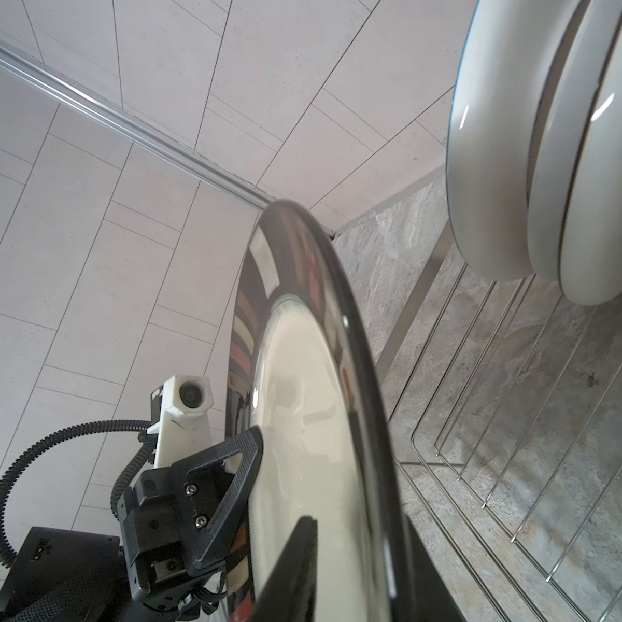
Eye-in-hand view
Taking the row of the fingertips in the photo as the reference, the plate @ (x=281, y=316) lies above it.
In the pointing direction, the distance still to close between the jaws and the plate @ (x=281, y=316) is 93 mm.
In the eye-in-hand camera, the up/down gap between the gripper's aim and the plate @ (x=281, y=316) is 19 mm up.
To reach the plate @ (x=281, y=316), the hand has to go left.
